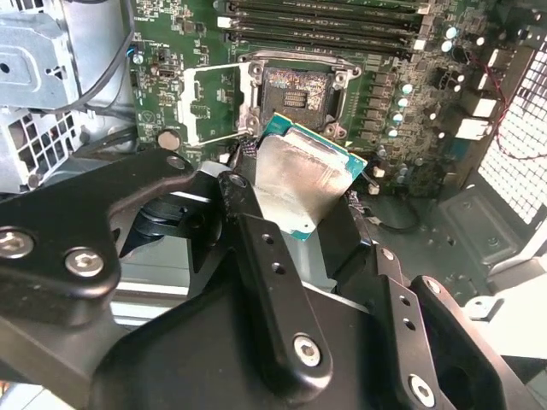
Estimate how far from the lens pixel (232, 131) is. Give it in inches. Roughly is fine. 12 inches.
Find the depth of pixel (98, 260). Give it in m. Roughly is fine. 0.06 meters.
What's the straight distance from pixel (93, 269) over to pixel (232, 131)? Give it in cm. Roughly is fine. 27 centimeters.
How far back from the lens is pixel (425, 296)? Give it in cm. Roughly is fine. 11 centimeters.
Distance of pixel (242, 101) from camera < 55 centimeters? Yes.
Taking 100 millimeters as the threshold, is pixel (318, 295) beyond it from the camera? No.
